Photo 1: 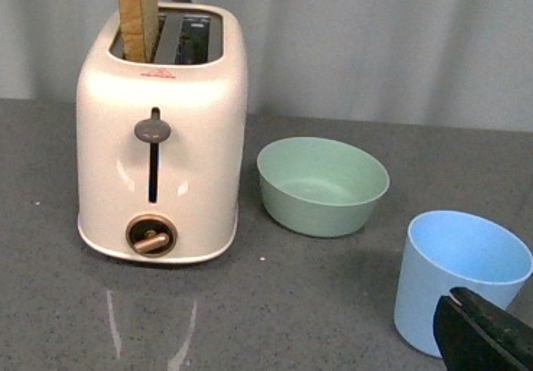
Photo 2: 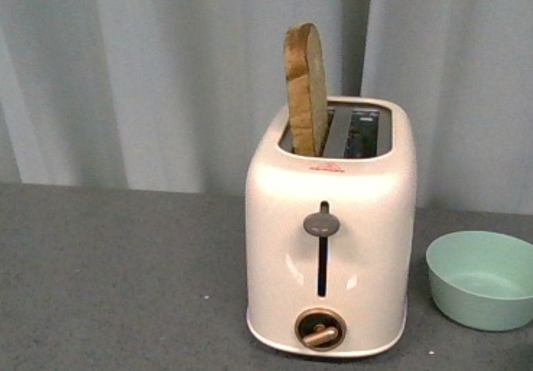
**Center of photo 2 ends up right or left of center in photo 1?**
left

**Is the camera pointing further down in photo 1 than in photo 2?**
yes

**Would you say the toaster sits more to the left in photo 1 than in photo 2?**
yes

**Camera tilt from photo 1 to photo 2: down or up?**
up

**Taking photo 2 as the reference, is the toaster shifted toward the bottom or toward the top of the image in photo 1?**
toward the top

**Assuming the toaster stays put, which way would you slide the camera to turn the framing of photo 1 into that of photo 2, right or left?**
left

